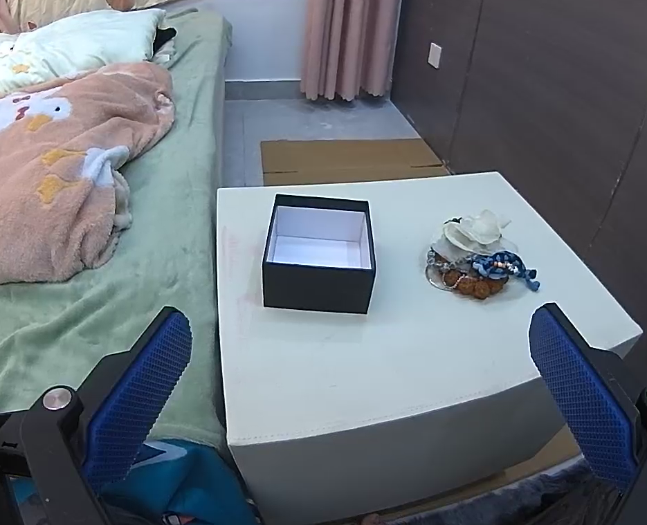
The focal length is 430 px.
how far away is the surface at (x=488, y=279) from the surface at (x=359, y=45) 1.607 meters
Kindly provide the distance between the surface at (x=279, y=483) and the surface at (x=48, y=202). 0.391 meters
Is the surface at (x=359, y=45) set back farther from the camera than the surface at (x=279, y=483)? Yes
The surface at (x=215, y=24) or the surface at (x=446, y=440), farther from camera? The surface at (x=215, y=24)
Looking at this photo, what's the depth of the surface at (x=488, y=279)? 0.447 meters
Taking depth into account, what's the distance between the surface at (x=446, y=440) and the surface at (x=488, y=444)? 0.103 meters
What's the depth of the surface at (x=488, y=444) in this frame? 0.463 meters
